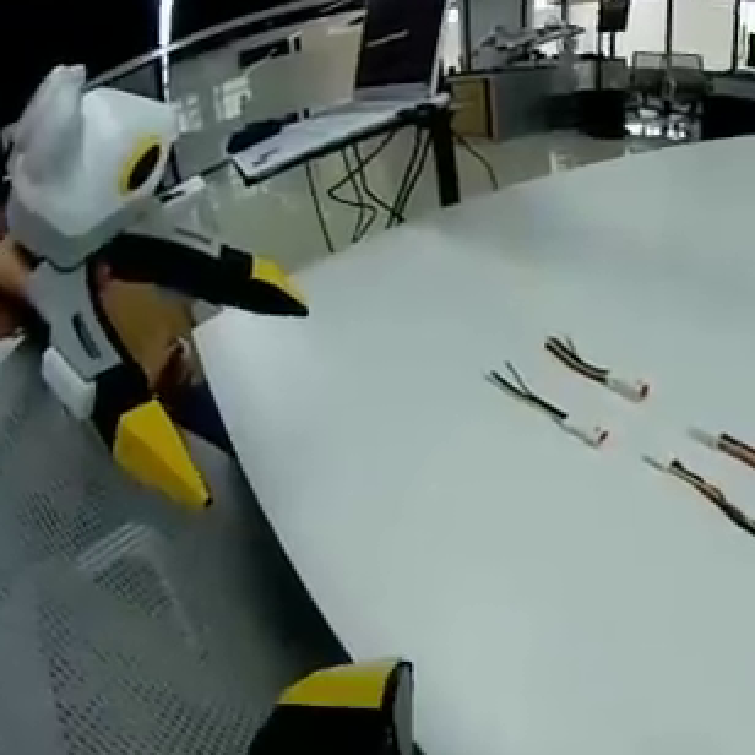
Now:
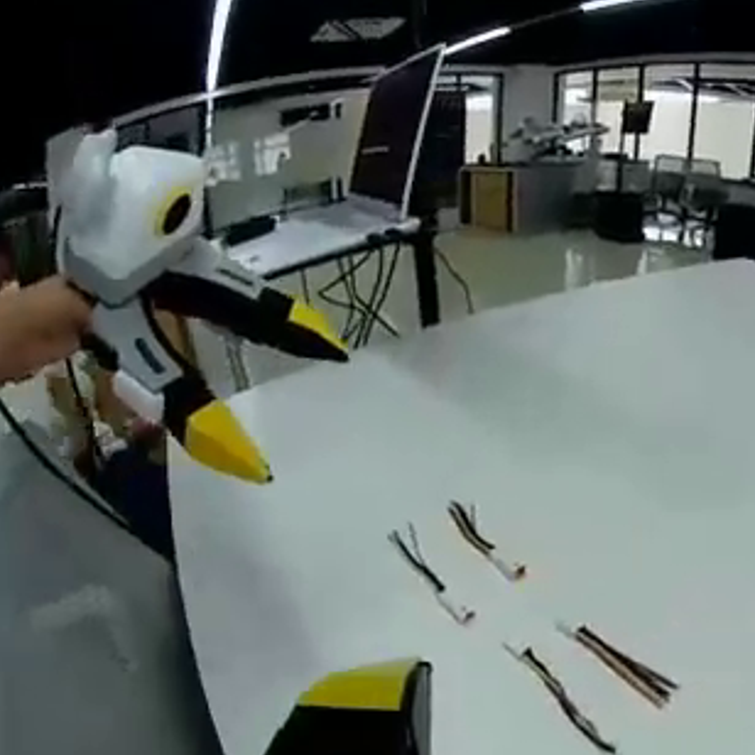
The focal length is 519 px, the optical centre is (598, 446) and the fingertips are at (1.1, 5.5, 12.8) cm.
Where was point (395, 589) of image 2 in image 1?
[511, 423]
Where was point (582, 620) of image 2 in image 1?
[721, 429]
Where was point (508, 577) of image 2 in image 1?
[631, 398]
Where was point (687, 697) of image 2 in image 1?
out of view
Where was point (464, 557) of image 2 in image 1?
[577, 386]
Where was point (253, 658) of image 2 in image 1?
[356, 521]
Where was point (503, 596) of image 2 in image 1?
[632, 416]
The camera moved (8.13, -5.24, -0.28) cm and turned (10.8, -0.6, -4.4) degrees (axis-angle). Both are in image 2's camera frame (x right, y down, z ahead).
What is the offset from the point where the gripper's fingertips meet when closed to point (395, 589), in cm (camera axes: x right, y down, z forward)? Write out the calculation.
In image 1: (511, 423)
Lens distortion: too large to triangulate
Depth by eye ≈ 30.9 cm
Right of the camera ≈ -13.2 cm
Down from the camera ≈ 9.3 cm
From the fingertips = (right, down, depth) − fingertips = (-13.2, 9.3, 30.9) − (1.1, 5.5, 12.8) = (-14.3, 3.8, 18.1) cm
Between the fingers? no
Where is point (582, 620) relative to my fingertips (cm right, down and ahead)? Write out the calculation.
In image 1: (721, 429)
Lens distortion: small
With the camera's turn undone = (721, 429) rotated by (-10.8, 0.6, 4.4) degrees = (726, 537)
Shift in x = 726 − 582 = 144 px
Pixels from centre = 726 − 598 = 128 px
Depth = (focal length × move right − pixels from centre × move ahead) ÷ shift = (519 × 8.13 − 128 × (-0.28)) ÷ 144 = (4219.47 − (-35.84)) ÷ 144 = 4255.31 ÷ 144 = 29.6 cm
Right of the camera ≈ -1.0 cm
Down from the camera ≈ 10.4 cm
From the fingertips = (right, down, depth) − fingertips = (-1.0, 10.4, 29.6) − (1.1, 5.5, 12.8) = (-2.1, 4.9, 16.8) cm
Between the fingers? no
